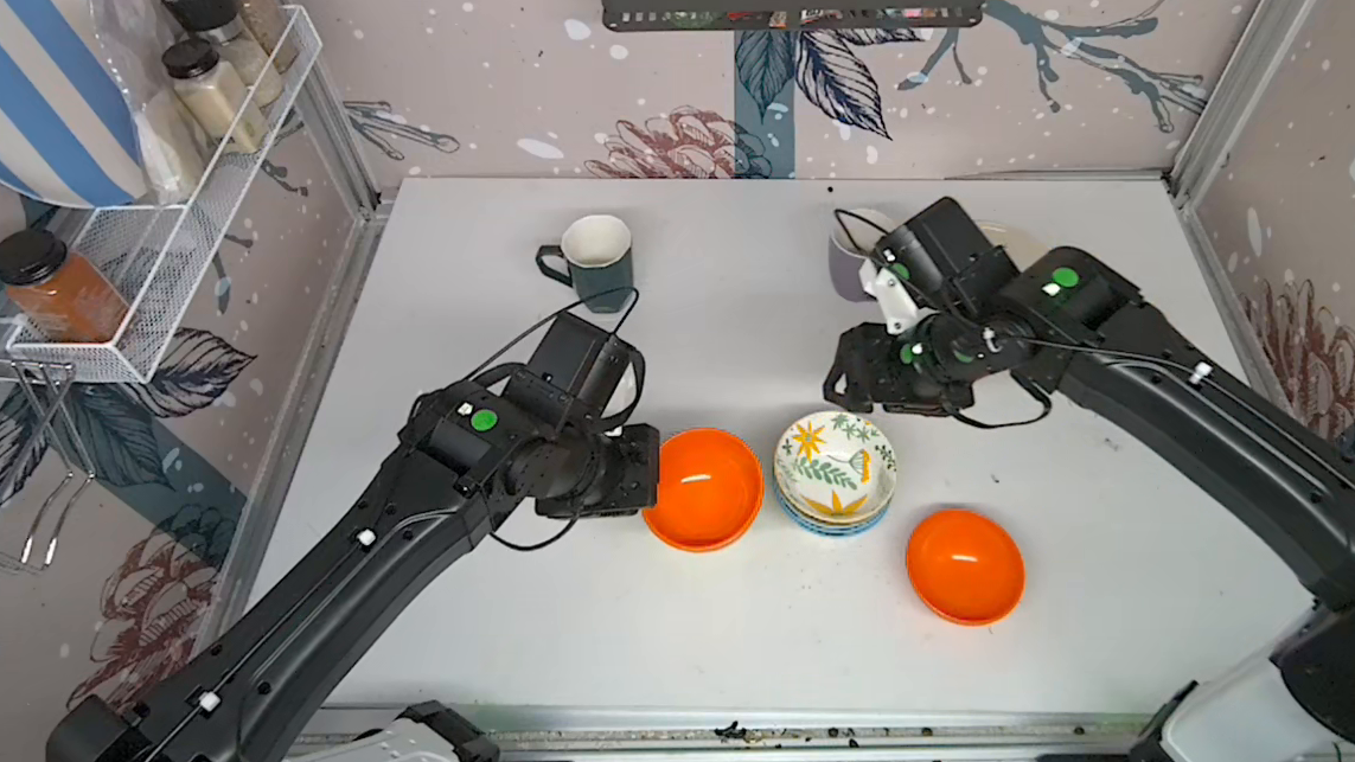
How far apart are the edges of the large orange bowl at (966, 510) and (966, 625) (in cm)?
10.5
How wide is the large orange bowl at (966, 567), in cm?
11.9
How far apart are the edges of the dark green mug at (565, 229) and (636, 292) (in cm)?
11.5
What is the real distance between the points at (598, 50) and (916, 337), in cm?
66.1
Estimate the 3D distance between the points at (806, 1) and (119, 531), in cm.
85.2
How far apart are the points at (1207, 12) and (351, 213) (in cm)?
119.8
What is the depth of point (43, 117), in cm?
68.8
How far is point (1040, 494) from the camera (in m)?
0.942
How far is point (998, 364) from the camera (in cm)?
54.7
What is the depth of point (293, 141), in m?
1.113
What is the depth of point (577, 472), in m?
0.618
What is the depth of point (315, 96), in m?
1.116
